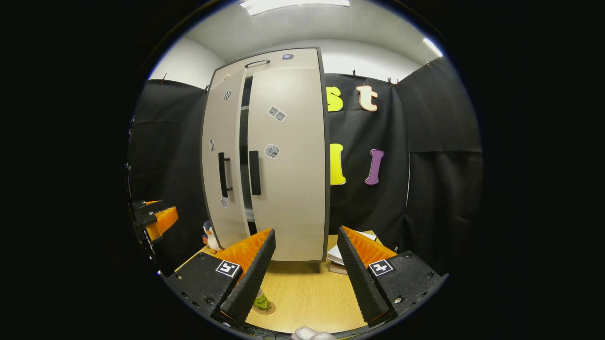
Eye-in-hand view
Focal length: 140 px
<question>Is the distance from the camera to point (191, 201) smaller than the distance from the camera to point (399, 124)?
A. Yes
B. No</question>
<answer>A</answer>
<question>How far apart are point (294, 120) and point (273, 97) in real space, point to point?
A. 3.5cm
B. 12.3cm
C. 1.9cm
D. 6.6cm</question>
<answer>B</answer>
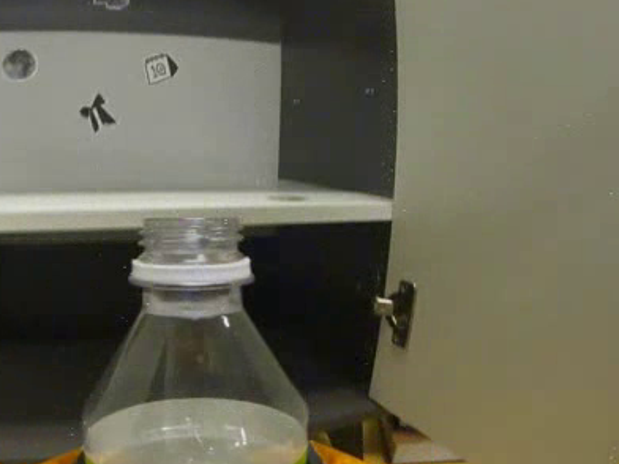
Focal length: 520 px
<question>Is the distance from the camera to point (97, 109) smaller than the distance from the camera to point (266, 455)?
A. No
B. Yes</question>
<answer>A</answer>
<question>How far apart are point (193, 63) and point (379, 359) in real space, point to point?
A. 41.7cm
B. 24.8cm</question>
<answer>A</answer>
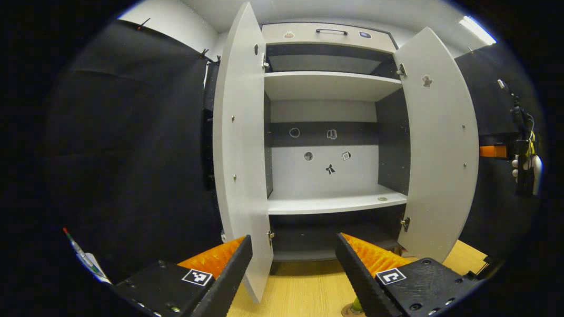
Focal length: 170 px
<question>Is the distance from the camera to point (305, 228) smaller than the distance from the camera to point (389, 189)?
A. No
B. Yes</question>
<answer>A</answer>
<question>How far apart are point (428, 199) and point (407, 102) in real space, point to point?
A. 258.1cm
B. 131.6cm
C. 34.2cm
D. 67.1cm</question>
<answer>C</answer>
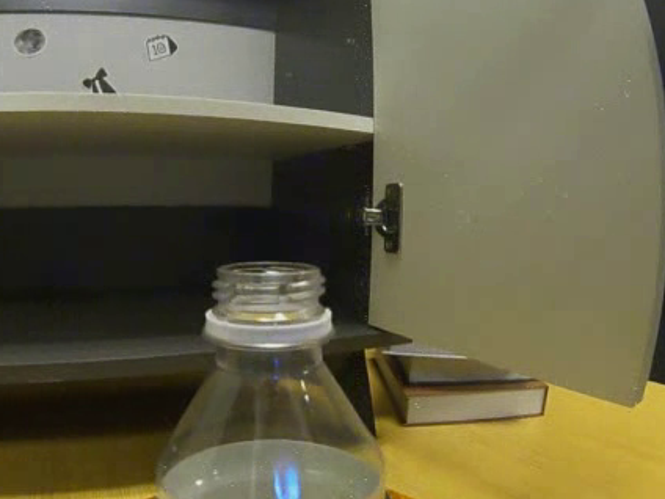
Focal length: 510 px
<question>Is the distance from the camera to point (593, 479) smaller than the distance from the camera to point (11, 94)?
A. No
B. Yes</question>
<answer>A</answer>
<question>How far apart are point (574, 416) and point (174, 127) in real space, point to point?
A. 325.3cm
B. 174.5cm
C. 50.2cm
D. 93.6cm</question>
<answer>C</answer>
